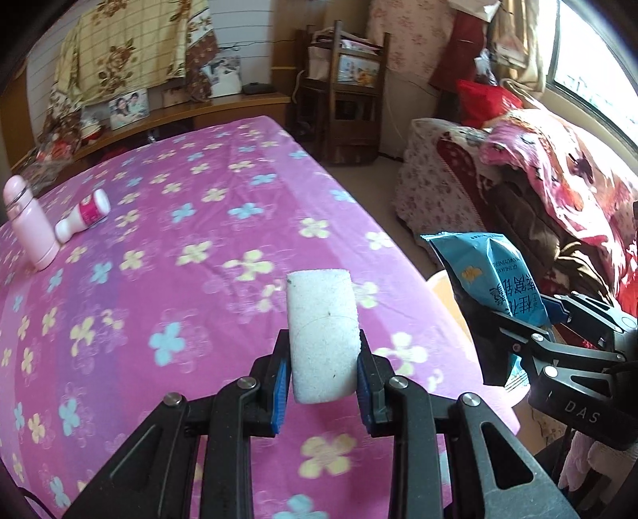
(1) What depth does the camera see pixel (505, 300) at? Roughly is fine. Tell me briefly.
Solution: Seen from the camera, pixel (505, 300) lies at a depth of 11 centimeters.
(2) Which is further off, pixel (298, 356) or pixel (211, 390)? Tell me briefly.
Solution: Checking pixel (298, 356) against pixel (211, 390), the farther from the camera turns out to be pixel (211, 390).
(3) Camera-to-pixel (375, 334) range? Roughly is fine. Tell me briefly.
Solution: The camera sees pixel (375, 334) at a depth of 21 centimeters.
(4) is the camera less than 6 centimeters away from pixel (284, 357)
(Y/N)
Solution: N.
(5) What's the range from the camera to pixel (176, 150)? Roughly is fine. Tell me briefly.
Solution: The estimated depth of pixel (176, 150) from the camera is 46 centimeters.
(6) is pixel (475, 283) further away than 30 centimeters from cam
(Y/N)
Solution: N.
(7) How far does pixel (375, 334) sit from pixel (284, 357)? Roughly is fine. Tell me briefly.
Solution: Taking depth into account, pixel (284, 357) and pixel (375, 334) are 14 centimeters apart.
